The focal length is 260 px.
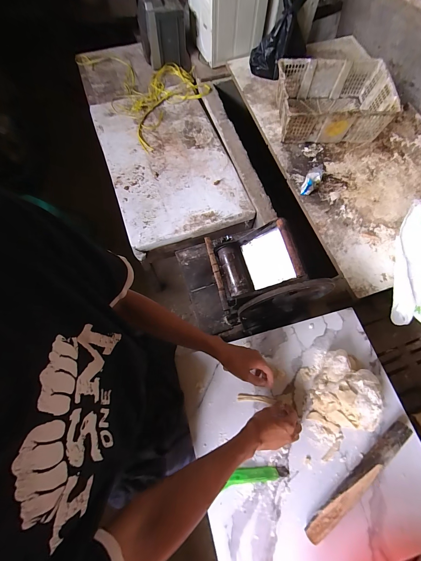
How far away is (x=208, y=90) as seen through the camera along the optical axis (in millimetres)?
1272

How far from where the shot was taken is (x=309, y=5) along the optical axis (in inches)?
48.06

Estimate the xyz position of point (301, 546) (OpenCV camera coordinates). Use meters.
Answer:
(0.182, 0.533, 0.512)

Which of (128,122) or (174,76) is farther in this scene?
(174,76)

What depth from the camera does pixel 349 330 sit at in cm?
67.1

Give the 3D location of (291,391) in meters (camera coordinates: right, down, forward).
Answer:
(0.195, 0.267, 0.615)

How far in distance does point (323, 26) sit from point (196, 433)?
2.201m

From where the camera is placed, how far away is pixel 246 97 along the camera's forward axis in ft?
4.097

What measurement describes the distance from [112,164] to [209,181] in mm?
437

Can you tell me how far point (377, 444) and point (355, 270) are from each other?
59.4 cm

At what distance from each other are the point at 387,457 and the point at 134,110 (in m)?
1.570

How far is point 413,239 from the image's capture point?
0.904 metres

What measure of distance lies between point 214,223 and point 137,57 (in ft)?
3.488

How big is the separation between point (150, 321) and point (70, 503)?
0.877 feet

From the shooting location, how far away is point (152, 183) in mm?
1107

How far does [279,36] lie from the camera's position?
1.170m

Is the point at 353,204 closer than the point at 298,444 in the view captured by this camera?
No

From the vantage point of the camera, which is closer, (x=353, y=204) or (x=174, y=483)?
(x=174, y=483)

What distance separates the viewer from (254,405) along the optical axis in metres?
0.600

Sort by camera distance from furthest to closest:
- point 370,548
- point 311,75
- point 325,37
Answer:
point 325,37, point 311,75, point 370,548

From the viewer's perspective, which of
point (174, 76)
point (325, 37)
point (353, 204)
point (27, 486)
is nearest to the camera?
point (27, 486)

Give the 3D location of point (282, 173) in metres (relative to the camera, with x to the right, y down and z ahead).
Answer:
(0.321, -0.479, 1.139)

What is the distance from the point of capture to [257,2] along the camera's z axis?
4.207 ft
